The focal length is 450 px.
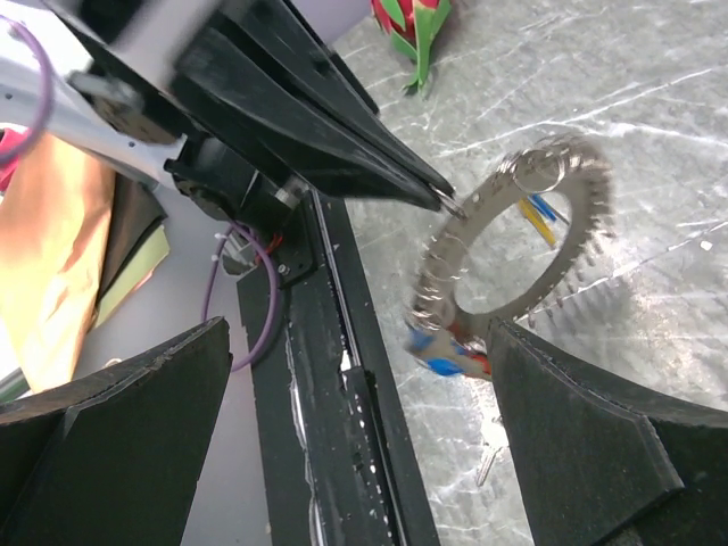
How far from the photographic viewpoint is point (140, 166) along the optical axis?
43.4 centimetres

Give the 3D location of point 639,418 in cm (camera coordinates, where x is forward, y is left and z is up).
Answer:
(6.6, -4.0, -2.2)

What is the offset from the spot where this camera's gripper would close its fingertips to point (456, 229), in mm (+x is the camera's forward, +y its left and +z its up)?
(57, -44, 38)

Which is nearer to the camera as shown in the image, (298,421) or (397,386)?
(397,386)

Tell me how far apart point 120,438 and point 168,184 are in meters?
0.412

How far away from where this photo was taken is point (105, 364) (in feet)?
2.087

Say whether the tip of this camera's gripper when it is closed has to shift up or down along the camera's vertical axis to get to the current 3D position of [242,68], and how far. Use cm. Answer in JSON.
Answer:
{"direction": "up", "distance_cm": 10.3}

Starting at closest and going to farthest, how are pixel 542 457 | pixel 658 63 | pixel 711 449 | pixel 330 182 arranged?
1. pixel 711 449
2. pixel 542 457
3. pixel 330 182
4. pixel 658 63

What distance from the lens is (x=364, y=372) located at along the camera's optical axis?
413mm

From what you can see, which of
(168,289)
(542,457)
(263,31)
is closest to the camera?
(542,457)

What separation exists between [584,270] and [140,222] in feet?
2.184

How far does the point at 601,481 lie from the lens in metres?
0.075

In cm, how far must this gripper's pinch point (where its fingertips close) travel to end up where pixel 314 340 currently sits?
31.3

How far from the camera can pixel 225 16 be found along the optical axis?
181 mm

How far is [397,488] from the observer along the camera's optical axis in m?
0.357

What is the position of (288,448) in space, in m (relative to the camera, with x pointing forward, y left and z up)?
(0.417, 0.079, -0.167)

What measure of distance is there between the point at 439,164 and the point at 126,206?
586mm

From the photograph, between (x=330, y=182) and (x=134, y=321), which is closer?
(x=330, y=182)

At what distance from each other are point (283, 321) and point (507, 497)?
277mm

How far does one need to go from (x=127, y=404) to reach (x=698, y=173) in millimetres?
386

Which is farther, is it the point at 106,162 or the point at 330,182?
the point at 106,162

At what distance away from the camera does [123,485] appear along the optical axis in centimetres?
8.7

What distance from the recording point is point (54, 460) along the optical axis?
6.8 centimetres

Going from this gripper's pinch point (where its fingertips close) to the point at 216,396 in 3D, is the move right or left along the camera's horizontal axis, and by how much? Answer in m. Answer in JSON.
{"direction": "left", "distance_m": 0.042}

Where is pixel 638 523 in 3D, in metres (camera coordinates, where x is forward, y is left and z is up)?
(0.068, -0.041, -0.039)

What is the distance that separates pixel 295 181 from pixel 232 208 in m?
0.231

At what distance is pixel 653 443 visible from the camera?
0.061 meters
